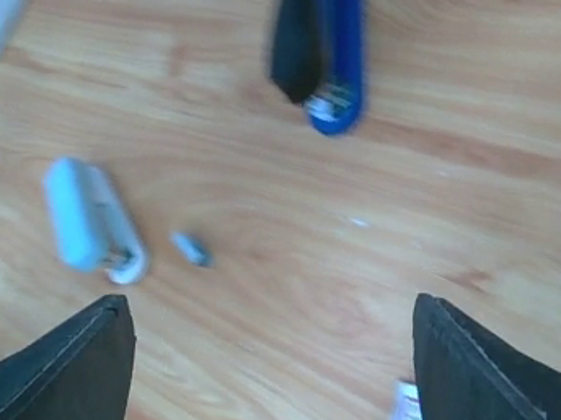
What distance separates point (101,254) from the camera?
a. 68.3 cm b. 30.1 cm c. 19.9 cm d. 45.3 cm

d

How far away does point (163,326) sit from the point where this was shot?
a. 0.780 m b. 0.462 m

b

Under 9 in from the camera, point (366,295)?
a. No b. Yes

a

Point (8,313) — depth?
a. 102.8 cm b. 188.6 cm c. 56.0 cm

c

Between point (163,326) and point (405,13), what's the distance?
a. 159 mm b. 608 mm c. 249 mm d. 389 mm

c

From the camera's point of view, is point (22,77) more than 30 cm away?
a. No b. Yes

b

